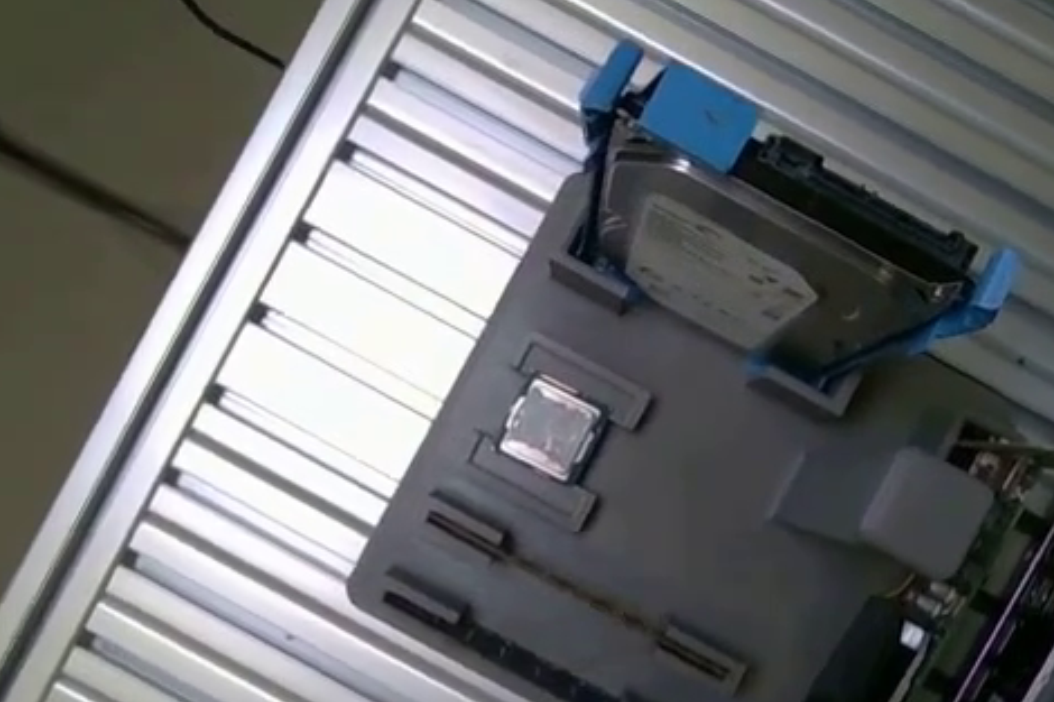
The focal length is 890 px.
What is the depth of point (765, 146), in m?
0.225
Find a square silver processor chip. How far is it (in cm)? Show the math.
Position in the image: (550, 436)
Edges: (511, 409), (591, 449)
Size in pixels = sqrt((591 - 511)^2 + (449 - 409)^2) = 89 px
Physical size: about 3.6 cm
Depth = focal length * physical size / size in pixels = 890 * 3.6 / 89 = 36.0 cm
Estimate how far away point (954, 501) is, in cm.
23.4
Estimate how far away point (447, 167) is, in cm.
37.7
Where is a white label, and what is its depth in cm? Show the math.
Position in the image: (689, 263)
Edges: (637, 234), (787, 321)
Size in pixels = sqrt((787 - 637)^2 + (321 - 234)^2) = 173 px
Physical size: about 5.8 cm
Depth = focal length * physical size / size in pixels = 890 * 5.8 / 173 = 29.8 cm
